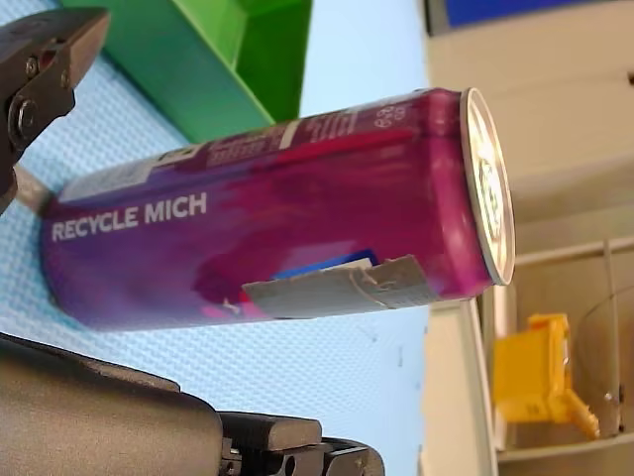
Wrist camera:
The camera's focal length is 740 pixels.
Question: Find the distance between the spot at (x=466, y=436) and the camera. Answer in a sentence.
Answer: The distance between the lens and the spot at (x=466, y=436) is 1.23 meters.

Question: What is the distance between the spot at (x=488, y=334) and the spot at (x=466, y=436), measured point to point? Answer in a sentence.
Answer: The distance of the spot at (x=488, y=334) from the spot at (x=466, y=436) is about 0.24 meters.

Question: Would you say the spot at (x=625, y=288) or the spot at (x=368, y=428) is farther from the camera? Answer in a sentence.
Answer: In this photo, of the spot at (x=625, y=288) and the spot at (x=368, y=428), the more distant one is the spot at (x=625, y=288).

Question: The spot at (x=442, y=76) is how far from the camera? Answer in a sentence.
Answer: The spot at (x=442, y=76) sits 1.68 meters from the camera.

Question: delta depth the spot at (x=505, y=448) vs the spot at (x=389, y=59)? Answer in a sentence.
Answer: Measured from the camera, the spot at (x=505, y=448) sits behind the spot at (x=389, y=59) by 0.72 meters.

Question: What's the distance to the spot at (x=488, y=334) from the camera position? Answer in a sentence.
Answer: In this image, the depth of the spot at (x=488, y=334) is roughly 1.38 meters.

